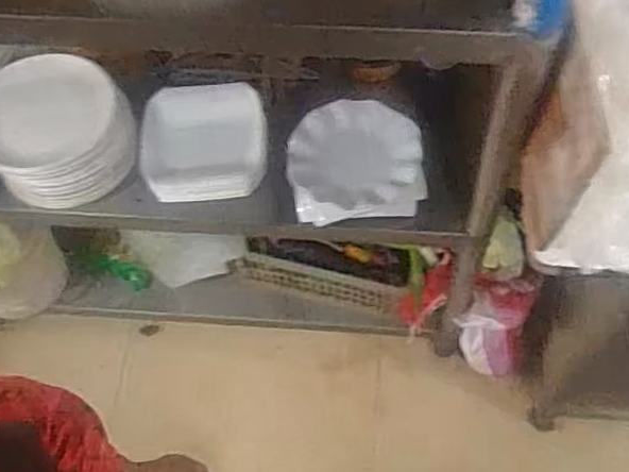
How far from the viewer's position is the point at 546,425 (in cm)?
150.4

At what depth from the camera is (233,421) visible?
1599mm

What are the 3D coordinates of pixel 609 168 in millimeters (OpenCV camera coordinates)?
(334, -77, 781)

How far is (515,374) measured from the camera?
1.571 m

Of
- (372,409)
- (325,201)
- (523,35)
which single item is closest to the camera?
(523,35)

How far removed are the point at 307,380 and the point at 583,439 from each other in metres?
0.620

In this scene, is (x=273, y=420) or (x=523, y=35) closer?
(x=523, y=35)

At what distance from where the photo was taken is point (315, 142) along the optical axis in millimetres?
1136

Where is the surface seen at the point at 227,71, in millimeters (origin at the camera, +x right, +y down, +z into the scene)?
(-145, -276, 1182)

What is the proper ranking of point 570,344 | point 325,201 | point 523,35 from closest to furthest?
point 523,35, point 325,201, point 570,344

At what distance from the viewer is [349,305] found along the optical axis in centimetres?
151.8

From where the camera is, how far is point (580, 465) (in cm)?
143.1

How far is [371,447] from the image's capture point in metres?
1.545

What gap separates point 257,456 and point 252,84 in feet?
2.746

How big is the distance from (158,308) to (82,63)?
0.615 meters

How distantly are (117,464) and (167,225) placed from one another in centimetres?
59.2

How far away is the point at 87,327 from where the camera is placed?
1.674 metres

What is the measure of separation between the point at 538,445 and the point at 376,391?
0.369 metres

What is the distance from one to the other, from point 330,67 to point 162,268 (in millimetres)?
551

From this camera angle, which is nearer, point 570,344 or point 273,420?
point 570,344

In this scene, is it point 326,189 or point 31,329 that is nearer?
point 326,189

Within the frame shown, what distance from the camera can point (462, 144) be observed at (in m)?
1.105

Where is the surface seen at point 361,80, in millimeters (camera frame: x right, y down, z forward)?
(79, -259, 1162)
